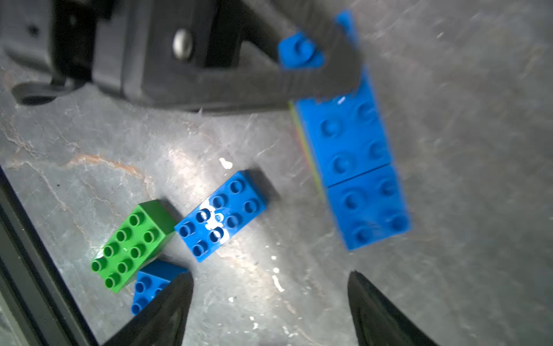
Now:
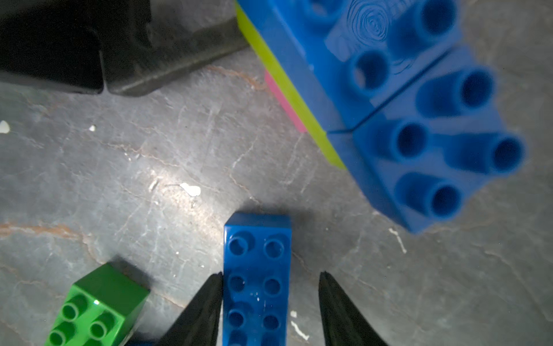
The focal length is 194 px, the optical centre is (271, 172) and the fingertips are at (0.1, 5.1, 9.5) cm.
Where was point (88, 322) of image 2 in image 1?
[143, 230]
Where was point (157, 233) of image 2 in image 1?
[196, 187]
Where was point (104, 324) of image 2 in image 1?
[153, 234]
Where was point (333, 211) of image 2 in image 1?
[320, 204]
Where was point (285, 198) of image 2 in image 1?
[288, 185]
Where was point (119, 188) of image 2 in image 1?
[178, 151]
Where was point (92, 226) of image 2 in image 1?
[153, 172]
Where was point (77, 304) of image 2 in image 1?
[139, 217]
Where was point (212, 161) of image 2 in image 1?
[245, 148]
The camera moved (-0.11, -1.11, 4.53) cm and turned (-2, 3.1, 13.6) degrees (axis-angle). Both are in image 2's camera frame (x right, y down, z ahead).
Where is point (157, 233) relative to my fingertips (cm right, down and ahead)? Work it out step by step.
Match in image 1: (196, 187)
Lens distortion: small, but non-square pixels can throw off triangulation
Depth ≈ 11.3 cm
Right of the camera ≈ -6.6 cm
Down from the camera ≈ 3.3 cm
Offset = (right, down, depth) − fingertips = (-6.6, 3.3, 11.3) − (0.1, 5.1, 9.5) = (-6.7, -1.8, 1.8) cm
Would closing now pinch that exact spot? no
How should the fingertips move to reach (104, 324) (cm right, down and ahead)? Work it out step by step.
Match in image 1: (153, 234)
Lens distortion: small
With the camera's turn undone = (153, 234) rotated by (2, -3.1, -13.6) degrees = (158, 256)
Shift in y = 256 − 324 = -68 px
Pixels from centre = 256 − 172 = 84 px
Depth = (focal length × move down − pixels from centre × move ahead) / shift = (194 × (-1.11) − 84 × 4.53) / (-68) = (-215.34 − 380.52) / (-68) = -595.86 / (-68) = 8.8 cm
Right of the camera ≈ -7.6 cm
Down from the camera ≈ 6.4 cm
Offset = (right, down, depth) − fingertips = (-7.6, 6.4, 8.8) − (0.1, 5.1, 9.5) = (-7.7, 1.3, -0.7) cm
Would closing now pinch that exact spot? no
